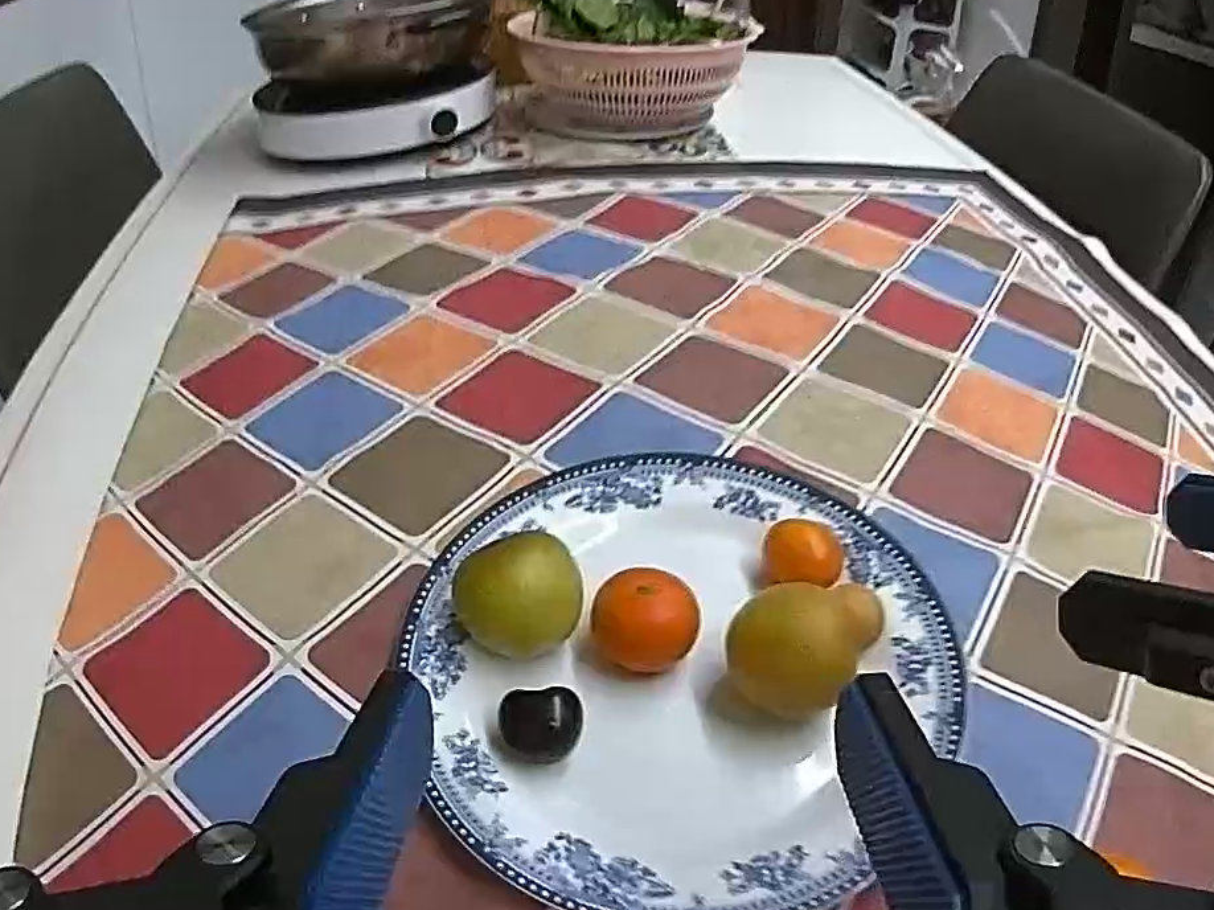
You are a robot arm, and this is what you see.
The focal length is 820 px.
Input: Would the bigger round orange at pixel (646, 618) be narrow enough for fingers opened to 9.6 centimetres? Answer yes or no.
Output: Yes.
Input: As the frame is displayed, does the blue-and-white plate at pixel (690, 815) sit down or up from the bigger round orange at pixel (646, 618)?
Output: down
